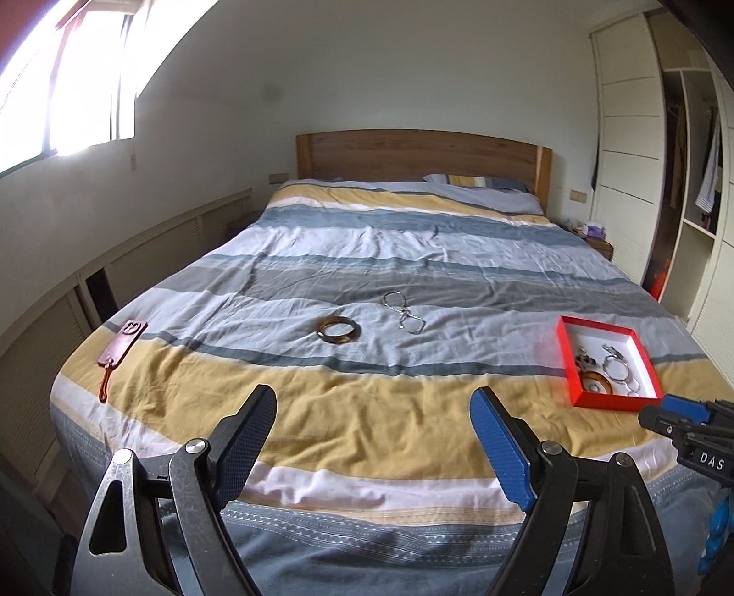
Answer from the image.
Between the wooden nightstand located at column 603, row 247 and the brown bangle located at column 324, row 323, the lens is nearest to the brown bangle.
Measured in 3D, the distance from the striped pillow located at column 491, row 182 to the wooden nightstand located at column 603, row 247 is 97.1 cm.
